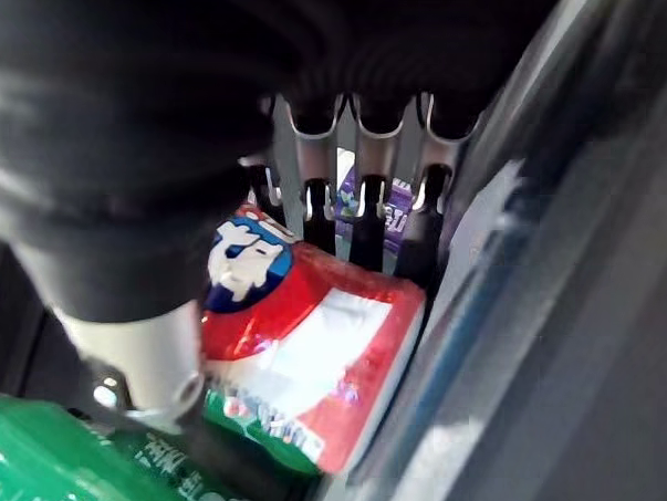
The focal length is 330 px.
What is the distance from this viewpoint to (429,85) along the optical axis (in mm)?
77

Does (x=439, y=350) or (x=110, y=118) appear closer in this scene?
(x=110, y=118)

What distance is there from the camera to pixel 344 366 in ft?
0.288

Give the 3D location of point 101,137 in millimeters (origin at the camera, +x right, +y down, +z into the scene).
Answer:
(-30, -15, 42)

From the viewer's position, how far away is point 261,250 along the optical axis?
4.04 inches

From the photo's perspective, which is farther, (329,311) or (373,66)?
(329,311)

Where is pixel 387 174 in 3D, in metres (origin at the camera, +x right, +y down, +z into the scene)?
(0.023, -0.032, 0.143)

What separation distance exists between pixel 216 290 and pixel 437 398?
6.5 centimetres

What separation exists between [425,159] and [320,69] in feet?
0.241

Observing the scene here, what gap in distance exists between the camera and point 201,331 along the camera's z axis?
0.078 meters

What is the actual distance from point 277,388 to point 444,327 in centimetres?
4.6

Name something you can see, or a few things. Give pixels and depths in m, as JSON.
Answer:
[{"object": "red-and-white gum pack", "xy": [315, 347], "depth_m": 0.090}]

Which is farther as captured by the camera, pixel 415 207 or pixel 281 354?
pixel 415 207

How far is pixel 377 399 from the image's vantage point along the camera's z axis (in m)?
0.088

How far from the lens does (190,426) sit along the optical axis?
0.280ft

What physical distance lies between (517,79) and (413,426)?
147mm

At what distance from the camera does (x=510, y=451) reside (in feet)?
0.185

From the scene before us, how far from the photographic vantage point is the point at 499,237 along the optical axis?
0.267 feet
